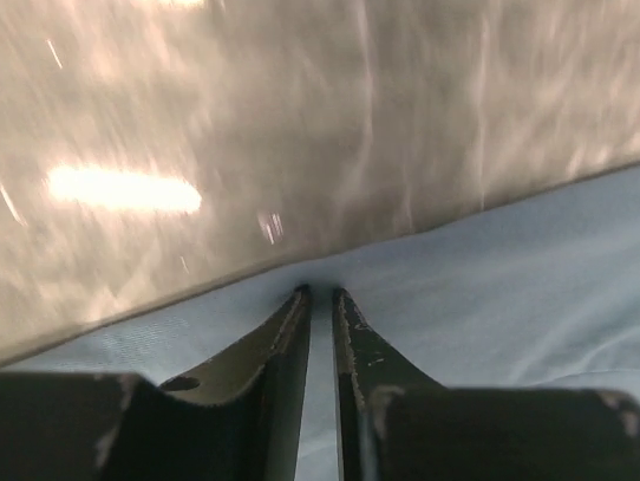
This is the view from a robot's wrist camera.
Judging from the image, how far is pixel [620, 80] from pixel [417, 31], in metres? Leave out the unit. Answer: 0.063
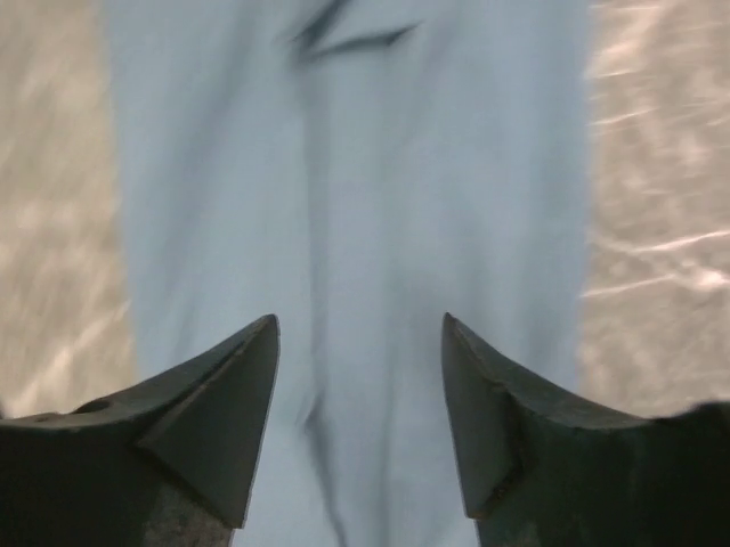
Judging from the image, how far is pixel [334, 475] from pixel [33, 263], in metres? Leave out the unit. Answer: 0.229
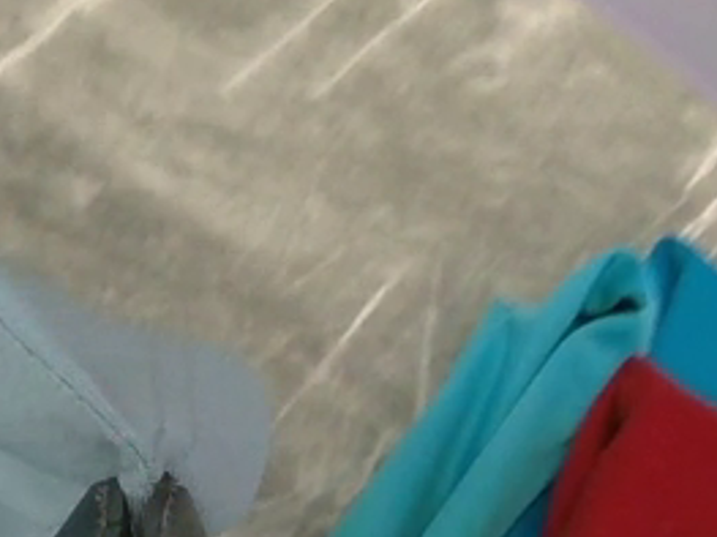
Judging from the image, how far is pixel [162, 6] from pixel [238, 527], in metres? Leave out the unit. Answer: 0.137
